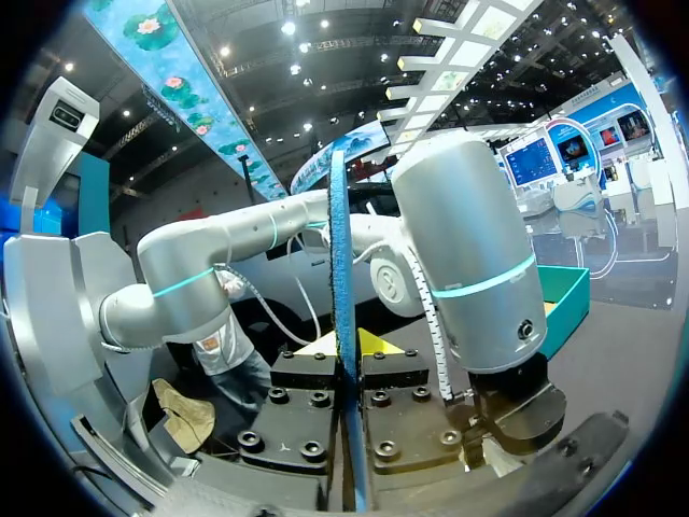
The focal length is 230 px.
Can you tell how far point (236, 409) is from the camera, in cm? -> 106.6cm
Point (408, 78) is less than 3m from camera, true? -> no
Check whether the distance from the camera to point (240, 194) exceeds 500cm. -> yes
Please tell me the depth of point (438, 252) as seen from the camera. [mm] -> 145mm
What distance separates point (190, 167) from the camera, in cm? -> 547.9cm
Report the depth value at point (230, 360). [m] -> 1.100m
